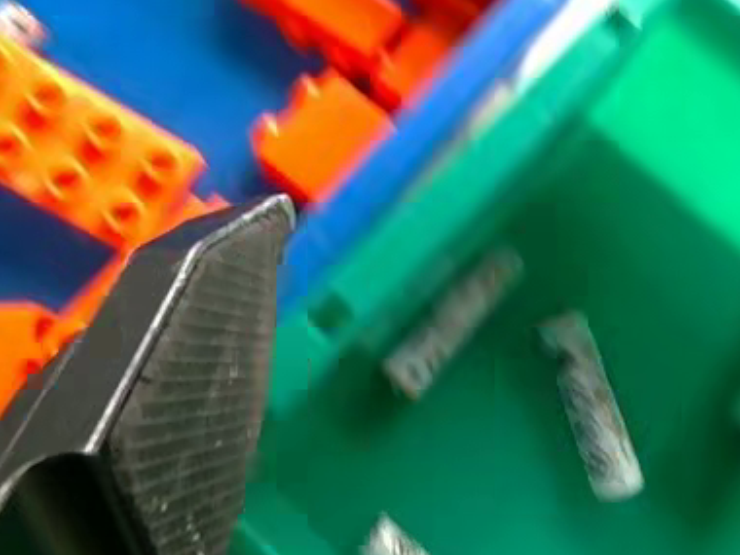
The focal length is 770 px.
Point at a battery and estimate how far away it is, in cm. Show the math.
Position in the image: (604, 444)
Opposite edges: (559, 318), (624, 499)
Size in the image = √((624 - 559)² + (499 - 318)²) = 192 px
True size ≈ 4.8 cm
Depth = focal length × true size / size in the image = 770 × 4.8 / 192 = 19.2 cm
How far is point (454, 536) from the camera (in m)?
0.18
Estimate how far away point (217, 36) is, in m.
0.21
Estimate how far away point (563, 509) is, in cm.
19.0
